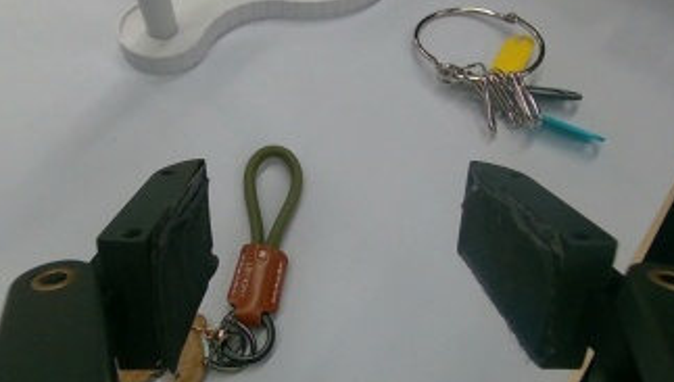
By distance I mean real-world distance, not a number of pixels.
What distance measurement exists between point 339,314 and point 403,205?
0.07m

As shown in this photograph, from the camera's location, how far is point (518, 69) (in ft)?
1.04

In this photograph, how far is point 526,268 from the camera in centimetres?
8.6

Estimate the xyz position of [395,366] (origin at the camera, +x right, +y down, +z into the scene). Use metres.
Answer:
(0.028, 0.086, 0.222)

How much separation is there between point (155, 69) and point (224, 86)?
0.150 ft

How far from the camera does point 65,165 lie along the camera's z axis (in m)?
0.25

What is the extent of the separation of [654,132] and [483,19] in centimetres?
14.1

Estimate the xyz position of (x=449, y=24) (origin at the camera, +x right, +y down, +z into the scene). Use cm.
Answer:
(8.3, -12.4, 34.4)

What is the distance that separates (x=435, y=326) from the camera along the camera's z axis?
234mm

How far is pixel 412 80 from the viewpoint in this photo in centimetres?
31.3

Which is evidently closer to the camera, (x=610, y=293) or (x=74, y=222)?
(x=610, y=293)

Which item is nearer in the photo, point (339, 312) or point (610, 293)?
point (610, 293)

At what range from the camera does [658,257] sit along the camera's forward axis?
27.2cm

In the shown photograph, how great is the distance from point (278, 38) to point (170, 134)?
0.347 ft

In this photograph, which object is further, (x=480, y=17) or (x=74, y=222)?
(x=480, y=17)

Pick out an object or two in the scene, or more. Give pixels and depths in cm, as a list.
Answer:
- key fob (255, 268): 22.5 cm

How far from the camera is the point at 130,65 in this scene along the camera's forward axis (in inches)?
11.51

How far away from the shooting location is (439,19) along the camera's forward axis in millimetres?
345
